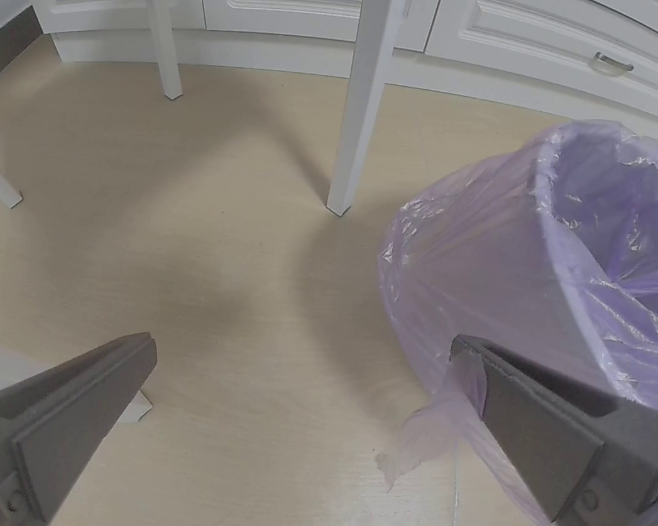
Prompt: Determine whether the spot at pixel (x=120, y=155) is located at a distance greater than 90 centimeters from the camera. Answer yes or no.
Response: No.

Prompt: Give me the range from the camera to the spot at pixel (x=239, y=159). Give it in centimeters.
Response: Approximately 44.8 centimeters.

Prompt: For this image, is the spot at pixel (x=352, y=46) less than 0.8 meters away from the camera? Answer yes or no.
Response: Yes.

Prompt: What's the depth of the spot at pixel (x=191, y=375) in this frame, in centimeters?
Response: Approximately 32.5 centimeters.

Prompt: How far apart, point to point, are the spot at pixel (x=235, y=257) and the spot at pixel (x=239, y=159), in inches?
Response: Approximately 6.3 inches.

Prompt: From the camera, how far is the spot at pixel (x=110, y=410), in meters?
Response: Approximately 0.075 meters.

